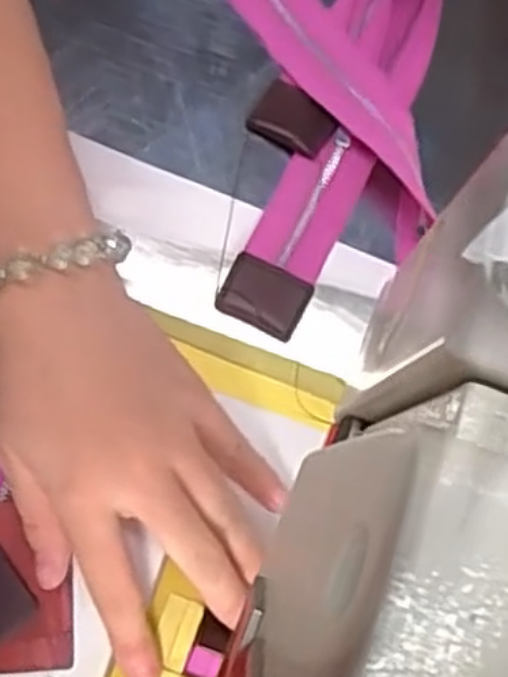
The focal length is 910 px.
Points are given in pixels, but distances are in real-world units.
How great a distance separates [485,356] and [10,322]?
0.22m

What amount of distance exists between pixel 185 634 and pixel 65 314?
13.0 cm

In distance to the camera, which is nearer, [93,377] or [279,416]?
[93,377]

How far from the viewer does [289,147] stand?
391 millimetres

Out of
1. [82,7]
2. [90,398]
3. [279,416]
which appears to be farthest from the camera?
[82,7]

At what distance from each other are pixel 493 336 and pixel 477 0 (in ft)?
1.12

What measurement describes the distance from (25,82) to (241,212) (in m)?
0.10

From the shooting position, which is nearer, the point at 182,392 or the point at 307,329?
the point at 182,392

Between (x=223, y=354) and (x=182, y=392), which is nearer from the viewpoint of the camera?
(x=182, y=392)

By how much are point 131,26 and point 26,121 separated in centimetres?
9.9

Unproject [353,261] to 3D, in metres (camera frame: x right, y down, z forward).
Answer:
(0.042, -0.032, 0.384)

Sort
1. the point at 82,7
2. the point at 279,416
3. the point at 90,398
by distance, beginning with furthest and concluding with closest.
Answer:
the point at 82,7 > the point at 279,416 > the point at 90,398

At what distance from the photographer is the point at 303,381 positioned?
37.2cm

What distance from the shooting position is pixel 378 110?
38.9cm

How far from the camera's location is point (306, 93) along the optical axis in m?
0.39

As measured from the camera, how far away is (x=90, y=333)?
323mm

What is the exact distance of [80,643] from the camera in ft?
1.15

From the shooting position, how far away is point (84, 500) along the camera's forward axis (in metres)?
0.31

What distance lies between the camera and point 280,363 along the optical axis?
14.70 inches

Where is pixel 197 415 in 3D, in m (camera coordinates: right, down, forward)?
(-0.021, 0.029, 0.340)

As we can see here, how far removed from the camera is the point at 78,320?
320mm

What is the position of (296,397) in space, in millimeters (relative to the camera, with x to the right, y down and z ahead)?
(17, 24, 372)

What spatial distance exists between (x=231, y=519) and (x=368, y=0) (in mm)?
238
